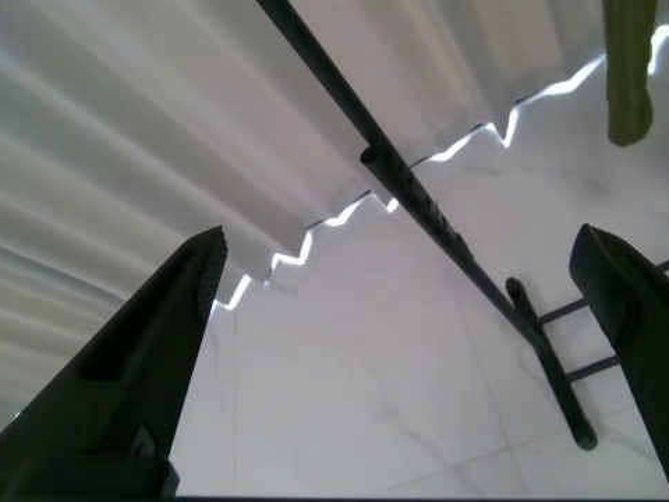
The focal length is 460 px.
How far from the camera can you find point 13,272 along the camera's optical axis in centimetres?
143.5

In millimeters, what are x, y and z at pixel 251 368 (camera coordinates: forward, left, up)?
(1501, 267, -384)

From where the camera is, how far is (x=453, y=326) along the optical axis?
1.157 metres

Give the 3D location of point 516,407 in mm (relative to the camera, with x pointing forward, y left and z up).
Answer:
(980, -404, -348)

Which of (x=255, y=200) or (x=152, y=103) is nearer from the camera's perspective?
(x=152, y=103)

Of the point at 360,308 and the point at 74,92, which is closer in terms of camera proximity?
the point at 74,92

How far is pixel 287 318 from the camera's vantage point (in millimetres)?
1513

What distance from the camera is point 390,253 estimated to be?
1.392 meters

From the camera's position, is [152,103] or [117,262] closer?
[152,103]

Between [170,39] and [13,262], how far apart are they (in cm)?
86.9

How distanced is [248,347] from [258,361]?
7.8 cm

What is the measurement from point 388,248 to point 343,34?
0.620 metres

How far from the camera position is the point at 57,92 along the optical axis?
1053mm

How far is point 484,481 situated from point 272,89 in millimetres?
1033

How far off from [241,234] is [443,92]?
77.3 cm

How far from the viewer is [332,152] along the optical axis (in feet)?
4.334

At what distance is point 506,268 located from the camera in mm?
1143

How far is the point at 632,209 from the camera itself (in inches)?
40.40

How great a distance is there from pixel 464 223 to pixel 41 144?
3.636 ft

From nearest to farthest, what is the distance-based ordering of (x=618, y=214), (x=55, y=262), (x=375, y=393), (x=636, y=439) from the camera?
(x=636, y=439)
(x=618, y=214)
(x=375, y=393)
(x=55, y=262)

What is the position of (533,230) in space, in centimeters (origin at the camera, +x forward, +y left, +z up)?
(115.0, -51.8, 5.3)

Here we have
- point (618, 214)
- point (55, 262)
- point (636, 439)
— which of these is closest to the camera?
point (636, 439)

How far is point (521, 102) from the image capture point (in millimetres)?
1314
